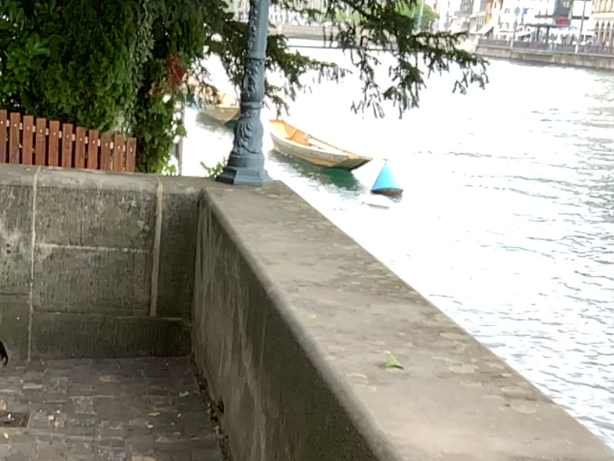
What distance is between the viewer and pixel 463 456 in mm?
2039

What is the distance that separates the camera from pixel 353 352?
8.70 ft

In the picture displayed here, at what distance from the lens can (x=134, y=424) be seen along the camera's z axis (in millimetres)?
4323

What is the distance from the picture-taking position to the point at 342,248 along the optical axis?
3.97 m

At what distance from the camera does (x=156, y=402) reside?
4.65 m

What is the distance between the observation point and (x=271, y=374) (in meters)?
3.19

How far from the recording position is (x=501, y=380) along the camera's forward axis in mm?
2575

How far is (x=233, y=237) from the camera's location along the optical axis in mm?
4155
